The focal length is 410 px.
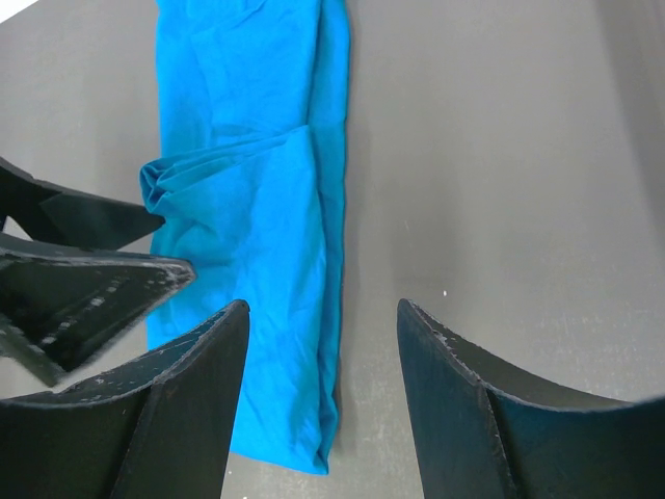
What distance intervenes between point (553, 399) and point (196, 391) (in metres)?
0.07

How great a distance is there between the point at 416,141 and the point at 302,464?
8.45 inches

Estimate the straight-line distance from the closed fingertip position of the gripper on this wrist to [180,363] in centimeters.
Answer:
6.9

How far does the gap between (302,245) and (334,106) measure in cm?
10.2

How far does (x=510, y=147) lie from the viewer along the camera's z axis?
242 mm

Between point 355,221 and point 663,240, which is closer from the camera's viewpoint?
point 663,240

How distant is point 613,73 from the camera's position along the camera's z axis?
224 millimetres

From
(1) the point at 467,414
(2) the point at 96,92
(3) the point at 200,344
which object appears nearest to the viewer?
(1) the point at 467,414

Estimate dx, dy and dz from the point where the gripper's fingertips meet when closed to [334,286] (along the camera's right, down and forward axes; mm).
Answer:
(5, 2, 119)

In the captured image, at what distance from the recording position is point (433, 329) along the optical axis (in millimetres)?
112

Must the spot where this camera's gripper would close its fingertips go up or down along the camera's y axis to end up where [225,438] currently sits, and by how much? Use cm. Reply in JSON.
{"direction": "down", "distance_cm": 3.2}

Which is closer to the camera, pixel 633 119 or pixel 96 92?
pixel 633 119

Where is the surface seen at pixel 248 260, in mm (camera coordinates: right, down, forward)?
(-58, 5, 283)

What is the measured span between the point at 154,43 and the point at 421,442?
408mm

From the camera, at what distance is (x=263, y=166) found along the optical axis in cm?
26.8

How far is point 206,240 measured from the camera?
28.4cm

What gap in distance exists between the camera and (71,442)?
0.158ft

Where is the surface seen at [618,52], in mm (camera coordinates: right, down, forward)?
(160, -112, 224)

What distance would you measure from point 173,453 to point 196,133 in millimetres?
293

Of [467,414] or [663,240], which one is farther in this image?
[663,240]

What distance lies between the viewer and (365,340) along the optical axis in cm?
26.6

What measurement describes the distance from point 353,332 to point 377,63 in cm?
18.5

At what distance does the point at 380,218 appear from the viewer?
0.27 m

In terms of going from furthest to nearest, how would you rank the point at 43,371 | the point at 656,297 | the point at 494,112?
the point at 494,112
the point at 656,297
the point at 43,371

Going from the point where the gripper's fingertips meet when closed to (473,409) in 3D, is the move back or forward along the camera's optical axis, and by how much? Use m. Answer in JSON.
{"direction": "back", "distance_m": 0.076}

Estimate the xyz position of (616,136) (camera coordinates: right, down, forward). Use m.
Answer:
(0.156, -0.064, 0.221)

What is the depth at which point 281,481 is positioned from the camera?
0.28 m
